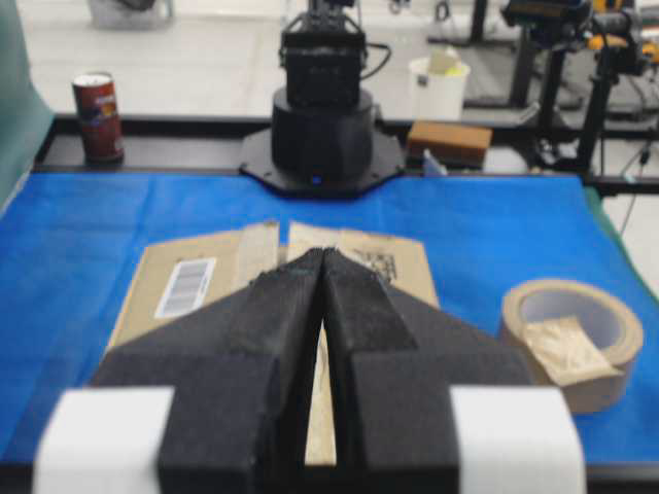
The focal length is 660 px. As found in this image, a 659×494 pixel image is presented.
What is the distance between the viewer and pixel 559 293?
53.3 cm

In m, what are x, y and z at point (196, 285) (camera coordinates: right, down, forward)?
(-0.086, 0.030, 0.466)

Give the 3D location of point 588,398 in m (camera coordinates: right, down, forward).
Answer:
(0.194, 0.112, 0.468)

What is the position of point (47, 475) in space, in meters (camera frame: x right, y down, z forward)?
(-0.025, 0.022, 0.061)

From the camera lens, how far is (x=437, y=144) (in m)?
0.888

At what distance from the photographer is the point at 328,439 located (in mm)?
337

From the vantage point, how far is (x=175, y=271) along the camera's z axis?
0.482 m

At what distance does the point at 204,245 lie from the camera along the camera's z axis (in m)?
0.512

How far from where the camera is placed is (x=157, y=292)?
460 millimetres

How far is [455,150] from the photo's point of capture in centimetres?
88.3

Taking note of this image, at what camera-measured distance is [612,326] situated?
0.509m

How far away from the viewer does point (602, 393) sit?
1.528 ft
